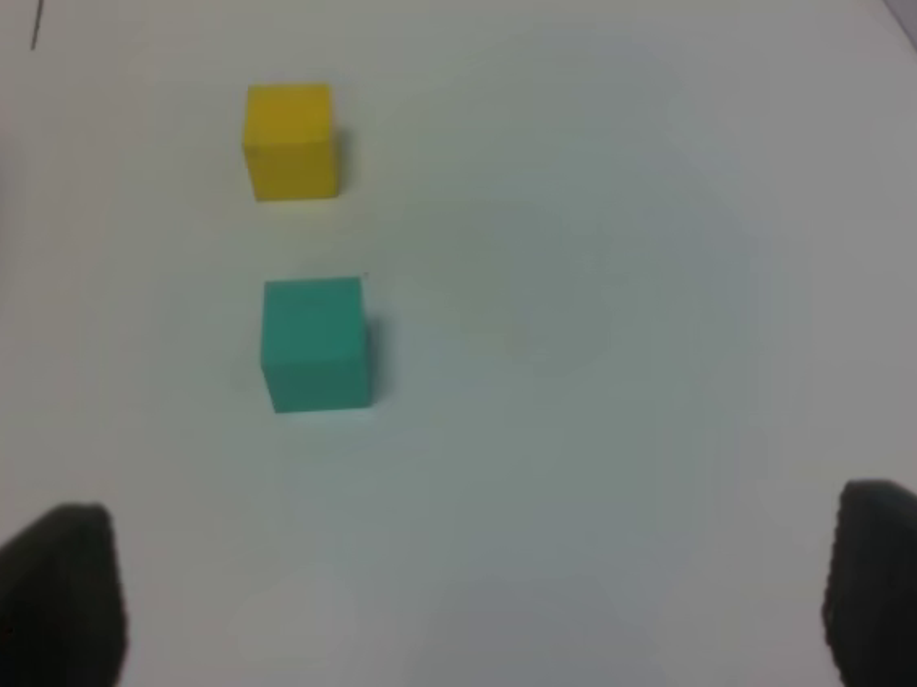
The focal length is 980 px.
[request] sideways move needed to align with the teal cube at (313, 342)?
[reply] Left: 4.0 cm.
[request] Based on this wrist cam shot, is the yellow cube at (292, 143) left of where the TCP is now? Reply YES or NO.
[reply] YES.
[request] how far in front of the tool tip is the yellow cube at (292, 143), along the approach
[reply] 34.3 cm.
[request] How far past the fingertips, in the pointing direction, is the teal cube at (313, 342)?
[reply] 24.0 cm.
